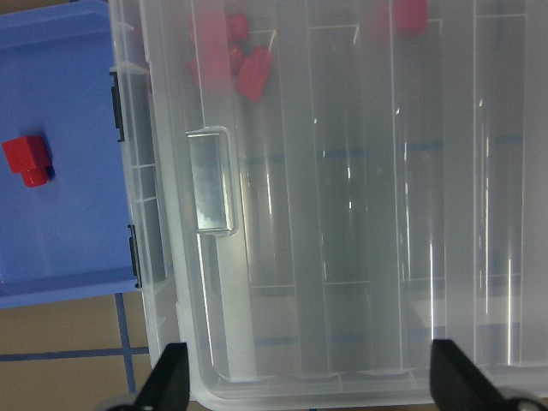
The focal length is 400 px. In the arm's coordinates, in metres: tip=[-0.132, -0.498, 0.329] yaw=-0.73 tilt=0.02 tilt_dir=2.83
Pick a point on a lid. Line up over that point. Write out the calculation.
Lid: pixel (63, 233)
Where the gripper would land: (292, 221)
Gap right in the image ~ -0.287 m
Gap up in the image ~ -0.010 m
Image right, in the arm's axes = (cos(yaw), sin(yaw)) = (cos(-0.73), sin(-0.73)) = (0.745, -0.667)
Image up, in the arm's axes = (-sin(yaw), cos(yaw)) = (0.667, 0.745)
Move = gap right * image right + gap up * image up = -0.287 * (0.745, -0.667) + (-0.010) * (0.667, 0.745) = (-0.220, 0.184) m
Target = tip + move = (-0.132, -0.498) + (-0.220, 0.184) = (-0.352, -0.314) m
Length of the move = sqrt((-0.220)**2 + 0.184**2) = 0.287 m
Lined up to begin with (within 0.02 m)? 0.287 >= 0.02, so no
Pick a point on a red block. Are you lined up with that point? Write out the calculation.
Red block: pixel (26, 151)
Where the gripper would land: (292, 221)
Gap right in the image ~ -0.305 m
Gap up in the image ~ 0.092 m
Image right, in the arm's axes = (cos(yaw), sin(yaw)) = (cos(-0.73), sin(-0.73)) = (0.745, -0.667)
Image up, in the arm's axes = (-sin(yaw), cos(yaw)) = (0.667, 0.745)
Move = gap right * image right + gap up * image up = -0.305 * (0.745, -0.667) + 0.092 * (0.667, 0.745) = (-0.166, 0.272) m
Target = tip + move = (-0.132, -0.498) + (-0.166, 0.272) = (-0.298, -0.226) m
Length of the move = sqrt((-0.166)**2 + 0.272**2) = 0.319 m
Lined up (within 0.02 m)? 0.319 >= 0.02, so no
